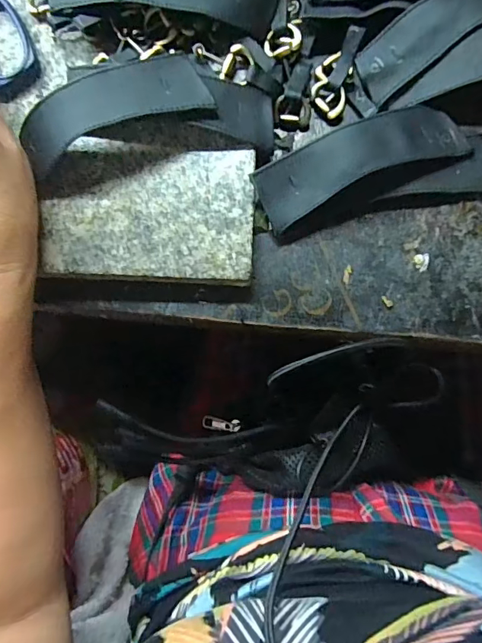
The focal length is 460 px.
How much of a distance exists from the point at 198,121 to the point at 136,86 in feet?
0.132

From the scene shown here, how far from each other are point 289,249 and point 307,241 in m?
0.013

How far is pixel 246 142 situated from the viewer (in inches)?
11.18

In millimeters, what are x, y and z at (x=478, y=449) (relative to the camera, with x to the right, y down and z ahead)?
(229, 123, 446)

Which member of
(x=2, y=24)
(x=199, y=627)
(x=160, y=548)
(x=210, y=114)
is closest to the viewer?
(x=199, y=627)

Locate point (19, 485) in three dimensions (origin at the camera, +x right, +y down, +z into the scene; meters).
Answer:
(-0.128, 0.095, 0.260)

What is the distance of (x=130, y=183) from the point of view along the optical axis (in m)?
0.287

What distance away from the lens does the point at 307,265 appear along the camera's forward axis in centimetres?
29.5

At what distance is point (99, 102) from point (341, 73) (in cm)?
15.1

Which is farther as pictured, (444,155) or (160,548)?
(160,548)

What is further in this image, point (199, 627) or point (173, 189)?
point (173, 189)

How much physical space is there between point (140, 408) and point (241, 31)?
0.825m

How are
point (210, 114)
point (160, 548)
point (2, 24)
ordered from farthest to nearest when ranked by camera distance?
1. point (160, 548)
2. point (2, 24)
3. point (210, 114)

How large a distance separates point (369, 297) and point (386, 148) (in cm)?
9.0

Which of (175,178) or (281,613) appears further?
(175,178)

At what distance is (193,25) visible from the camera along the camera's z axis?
0.284 m

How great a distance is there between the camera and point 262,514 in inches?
14.39

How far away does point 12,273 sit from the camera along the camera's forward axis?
0.821ft

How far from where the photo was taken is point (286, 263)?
296 millimetres

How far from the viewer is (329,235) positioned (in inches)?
11.65

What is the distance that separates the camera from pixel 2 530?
24.8 cm

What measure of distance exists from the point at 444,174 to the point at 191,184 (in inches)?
6.26

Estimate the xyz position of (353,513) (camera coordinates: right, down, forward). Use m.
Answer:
(0.086, 0.148, 0.353)
